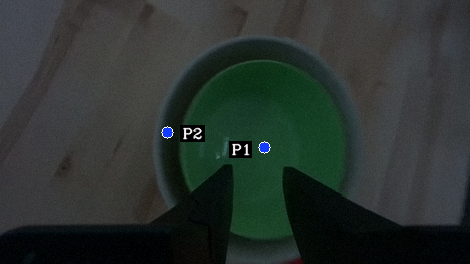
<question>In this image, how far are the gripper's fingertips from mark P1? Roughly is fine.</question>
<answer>10cm.</answer>
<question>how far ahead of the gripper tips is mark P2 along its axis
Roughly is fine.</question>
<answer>4cm.</answer>
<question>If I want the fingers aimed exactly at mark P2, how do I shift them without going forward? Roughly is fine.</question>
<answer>Left by 5cm / up by 1cm.</answer>
